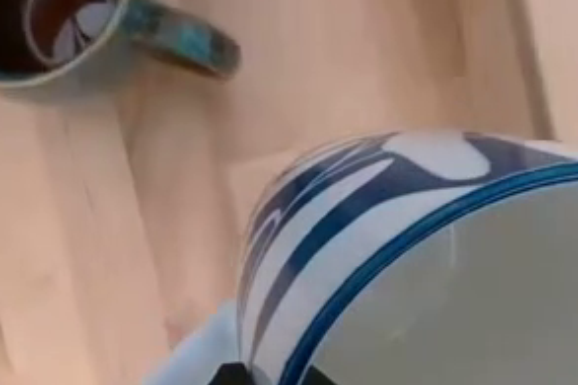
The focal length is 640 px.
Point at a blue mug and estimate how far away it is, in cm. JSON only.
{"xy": [561, 305], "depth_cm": 13.8}
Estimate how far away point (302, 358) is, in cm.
9.3
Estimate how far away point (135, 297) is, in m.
0.354
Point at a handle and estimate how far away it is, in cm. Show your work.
Location: (180, 38)
Edges: (122, 19), (238, 58)
Size in the image = √((238 - 122)² + (58 - 19)²) = 122 px
Actual size ≈ 4.9 cm
Depth = focal length × actual size / size in the image = 640 × 4.9 / 122 = 25.7 cm
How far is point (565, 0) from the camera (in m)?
0.193
